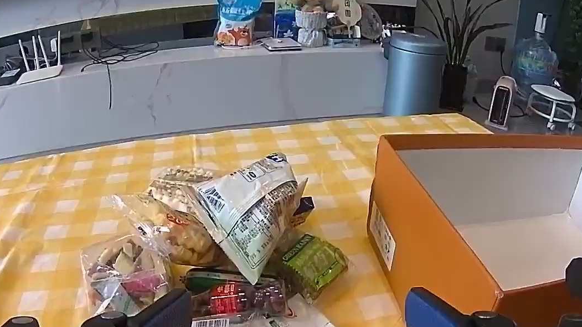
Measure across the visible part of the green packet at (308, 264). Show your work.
Actual size ≈ 4.7 cm
Endpoints: (290, 245), (328, 285)
Size in pixels = √((328 - 290)² + (285 - 245)²) = 55 px
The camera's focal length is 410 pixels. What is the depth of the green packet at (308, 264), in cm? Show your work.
Depth = focal length × actual size / size in pixels = 410 × 4.7 / 55 = 35.0 cm
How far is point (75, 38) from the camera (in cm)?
153.6
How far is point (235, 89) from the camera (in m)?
1.66
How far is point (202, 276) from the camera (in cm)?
33.0
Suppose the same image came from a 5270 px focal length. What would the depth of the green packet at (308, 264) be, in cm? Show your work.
Depth = focal length × actual size / size in pixels = 5270 × 4.7 / 55 = 450.3 cm
